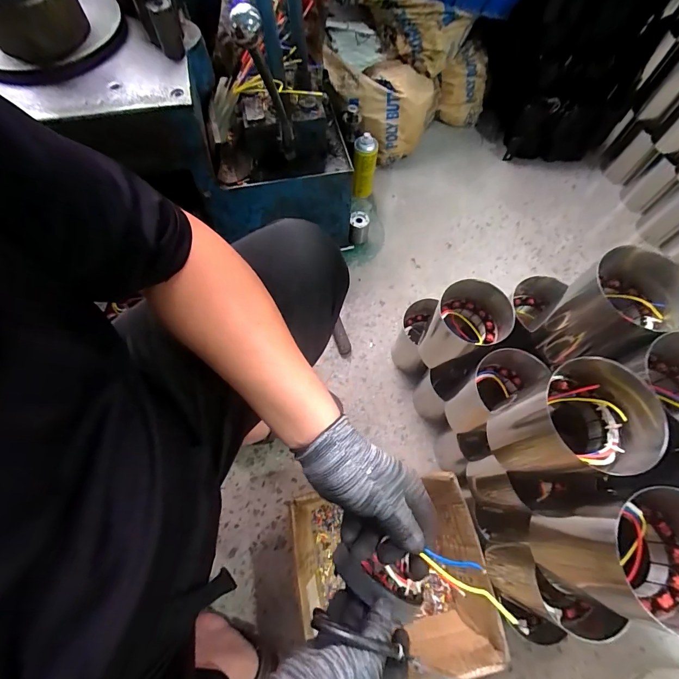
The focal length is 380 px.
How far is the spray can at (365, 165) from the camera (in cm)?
101.3
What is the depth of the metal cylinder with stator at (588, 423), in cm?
47.4
